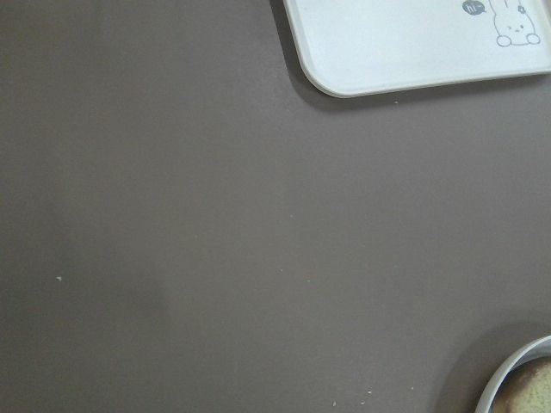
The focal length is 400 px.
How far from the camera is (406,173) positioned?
328 mm

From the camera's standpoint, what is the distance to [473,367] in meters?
0.312

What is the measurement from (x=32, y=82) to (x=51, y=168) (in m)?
0.059

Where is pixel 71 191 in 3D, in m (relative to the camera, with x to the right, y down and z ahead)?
(-0.129, -0.011, 0.252)

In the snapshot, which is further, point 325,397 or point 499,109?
point 499,109

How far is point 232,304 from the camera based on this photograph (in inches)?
10.52

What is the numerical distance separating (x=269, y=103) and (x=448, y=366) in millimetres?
243

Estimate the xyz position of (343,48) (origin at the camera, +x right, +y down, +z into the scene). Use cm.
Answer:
(5.6, -13.3, 33.2)

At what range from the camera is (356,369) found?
284mm

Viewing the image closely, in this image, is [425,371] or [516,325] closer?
[425,371]

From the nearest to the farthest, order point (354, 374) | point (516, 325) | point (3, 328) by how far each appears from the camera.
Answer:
point (3, 328) < point (354, 374) < point (516, 325)

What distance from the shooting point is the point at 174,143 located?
27.7cm

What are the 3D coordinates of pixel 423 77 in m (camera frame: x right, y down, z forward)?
(0.129, -0.115, 0.350)

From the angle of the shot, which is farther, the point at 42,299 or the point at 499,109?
the point at 499,109

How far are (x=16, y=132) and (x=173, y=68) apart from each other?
0.110 metres

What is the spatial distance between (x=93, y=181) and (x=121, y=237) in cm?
4.0

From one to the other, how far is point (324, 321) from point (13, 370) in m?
0.192

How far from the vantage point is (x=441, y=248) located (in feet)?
1.065

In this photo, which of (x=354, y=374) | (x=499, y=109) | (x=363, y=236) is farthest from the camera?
(x=499, y=109)

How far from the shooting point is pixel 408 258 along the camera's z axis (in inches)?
12.35

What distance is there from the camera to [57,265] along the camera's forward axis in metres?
0.241

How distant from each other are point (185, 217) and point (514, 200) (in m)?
0.287

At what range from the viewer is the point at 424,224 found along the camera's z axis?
32.4 centimetres
